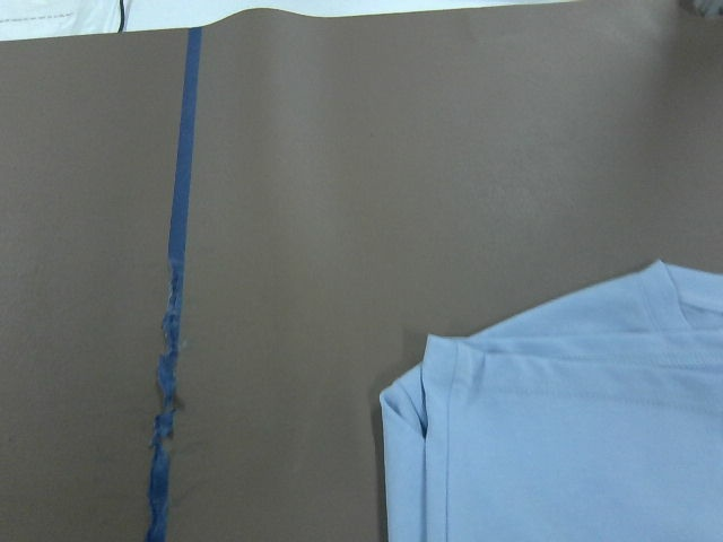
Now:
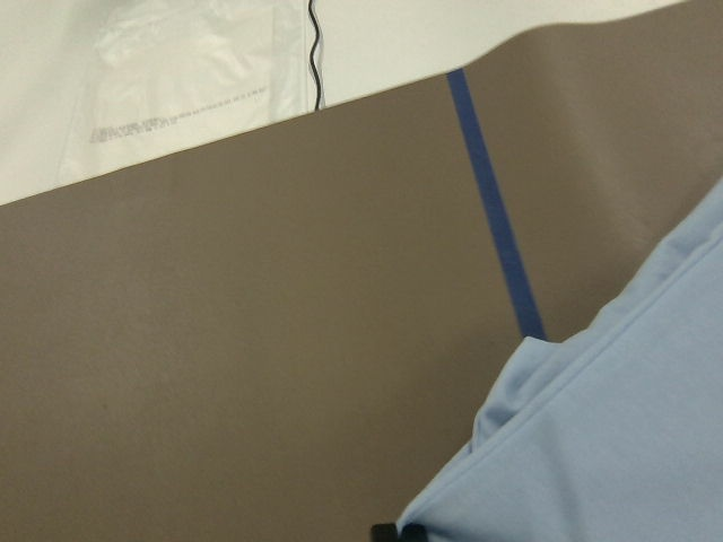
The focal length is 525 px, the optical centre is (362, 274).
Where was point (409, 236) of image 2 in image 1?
[123, 100]
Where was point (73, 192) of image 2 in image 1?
out of view
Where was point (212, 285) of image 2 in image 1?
out of view
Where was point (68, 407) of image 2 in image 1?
out of view
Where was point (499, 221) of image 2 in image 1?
[191, 100]
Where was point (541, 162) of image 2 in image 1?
[233, 65]
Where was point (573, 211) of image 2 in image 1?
[242, 101]
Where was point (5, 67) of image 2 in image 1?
out of view
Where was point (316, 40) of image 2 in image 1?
out of view
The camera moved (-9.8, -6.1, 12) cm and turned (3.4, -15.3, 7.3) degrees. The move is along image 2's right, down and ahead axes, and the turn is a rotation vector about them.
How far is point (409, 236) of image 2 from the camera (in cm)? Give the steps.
In image 1: (123, 100)
Lens distortion: small
Without the rotation = (123, 100) rotated by (-3.4, 15.3, -7.3) degrees = (263, 167)
Shift in x = 263 - 409 = -146 px
Pixels from centre = 263 - 362 = -99 px
Depth = (focal length · move right - pixels from centre · move ahead) / shift = (525 · (-9.8) - (-99) · 12) / (-146) = (-5145 - (-1188)) / (-146) = -3957 / (-146) = 27.1 cm
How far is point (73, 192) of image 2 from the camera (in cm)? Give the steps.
In image 1: out of view, so can't triangulate
Depth by eye ≈ 36.8 cm
